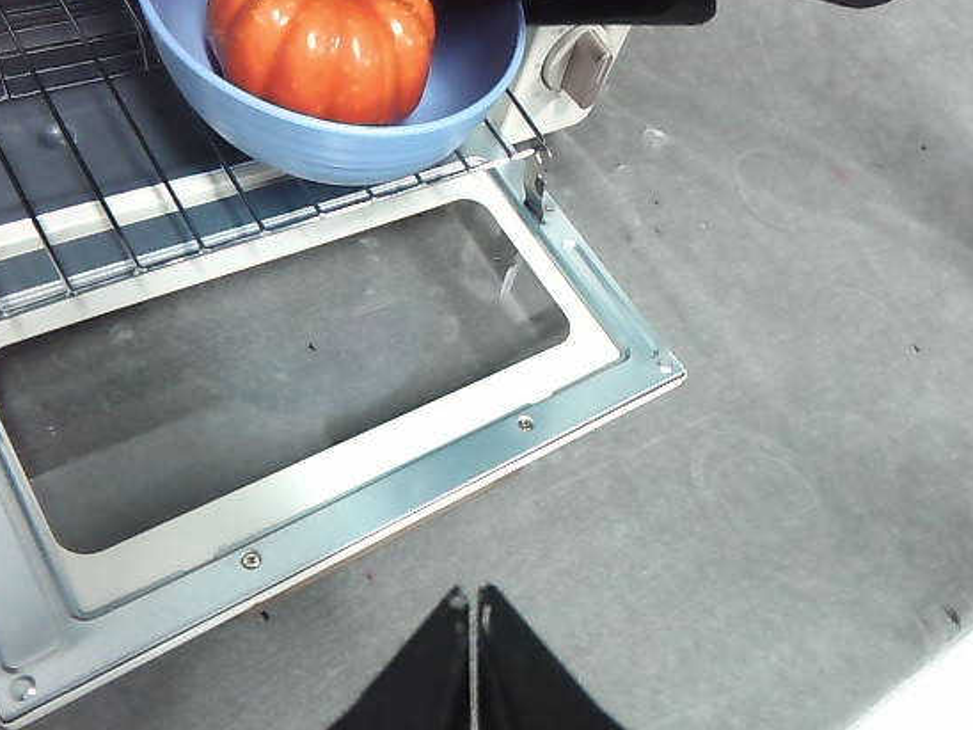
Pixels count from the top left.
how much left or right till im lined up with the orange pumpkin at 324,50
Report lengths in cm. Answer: Left by 5.2 centimetres
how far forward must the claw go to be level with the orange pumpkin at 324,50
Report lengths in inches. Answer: 7.7 inches
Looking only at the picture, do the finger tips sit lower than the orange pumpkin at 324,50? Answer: Yes
